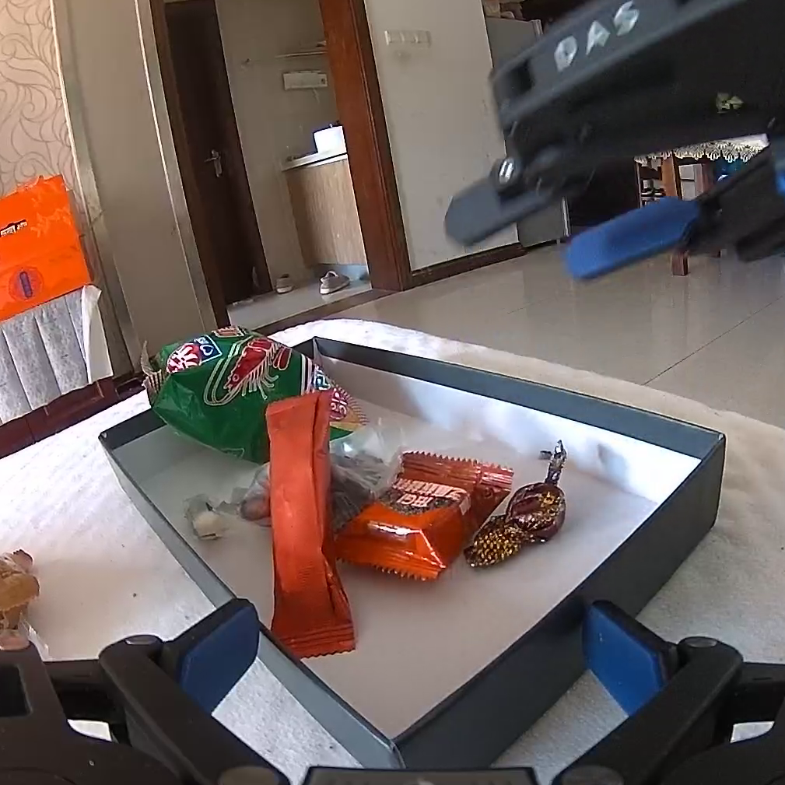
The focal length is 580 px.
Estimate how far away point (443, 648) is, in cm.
19.2
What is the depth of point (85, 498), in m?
0.343
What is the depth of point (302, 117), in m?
3.368
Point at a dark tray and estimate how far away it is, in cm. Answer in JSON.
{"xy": [671, 499], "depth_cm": 18.0}
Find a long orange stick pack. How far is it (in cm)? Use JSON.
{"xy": [306, 528], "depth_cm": 21.5}
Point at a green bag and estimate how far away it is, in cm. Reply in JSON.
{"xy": [236, 390], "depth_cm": 29.6}
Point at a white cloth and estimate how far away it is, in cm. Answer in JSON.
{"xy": [57, 481], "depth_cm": 37.5}
